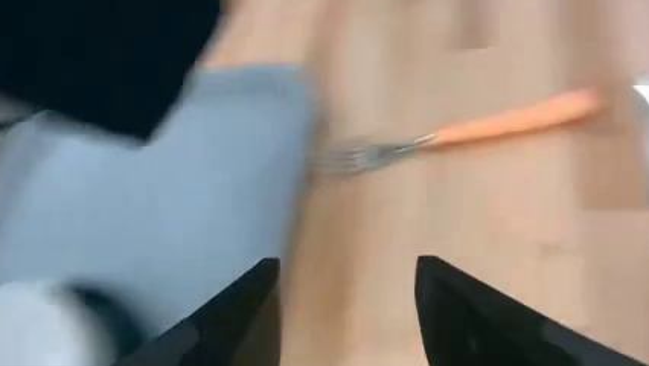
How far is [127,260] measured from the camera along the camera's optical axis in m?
0.410

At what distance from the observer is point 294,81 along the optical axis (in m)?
0.430

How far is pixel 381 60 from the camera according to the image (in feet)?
1.434

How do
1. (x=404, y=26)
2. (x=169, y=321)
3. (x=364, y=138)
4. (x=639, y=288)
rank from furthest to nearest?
1. (x=404, y=26)
2. (x=364, y=138)
3. (x=169, y=321)
4. (x=639, y=288)

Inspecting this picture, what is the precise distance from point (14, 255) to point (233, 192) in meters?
0.236

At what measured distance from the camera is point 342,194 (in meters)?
0.376

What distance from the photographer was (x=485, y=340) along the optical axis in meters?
0.074

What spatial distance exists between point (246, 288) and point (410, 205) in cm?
27.6

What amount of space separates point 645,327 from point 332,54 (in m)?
0.322

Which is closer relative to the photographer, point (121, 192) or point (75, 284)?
point (75, 284)

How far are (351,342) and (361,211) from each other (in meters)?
0.095

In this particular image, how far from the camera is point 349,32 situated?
470 mm

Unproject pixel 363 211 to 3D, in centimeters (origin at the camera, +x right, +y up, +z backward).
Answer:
(2.8, -2.1, -36.3)

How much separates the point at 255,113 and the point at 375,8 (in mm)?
154

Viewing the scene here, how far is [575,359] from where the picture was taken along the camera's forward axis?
6.3 cm

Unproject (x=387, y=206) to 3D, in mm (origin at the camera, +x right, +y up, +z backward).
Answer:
(45, -17, -357)

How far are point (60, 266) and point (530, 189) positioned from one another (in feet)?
1.293

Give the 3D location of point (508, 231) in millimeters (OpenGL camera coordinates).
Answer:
(118, -31, -320)

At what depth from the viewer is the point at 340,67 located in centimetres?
45.0

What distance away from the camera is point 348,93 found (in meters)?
0.430

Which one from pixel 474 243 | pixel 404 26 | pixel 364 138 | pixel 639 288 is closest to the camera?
pixel 639 288

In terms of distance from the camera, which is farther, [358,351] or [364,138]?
[364,138]

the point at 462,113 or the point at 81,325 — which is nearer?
the point at 81,325
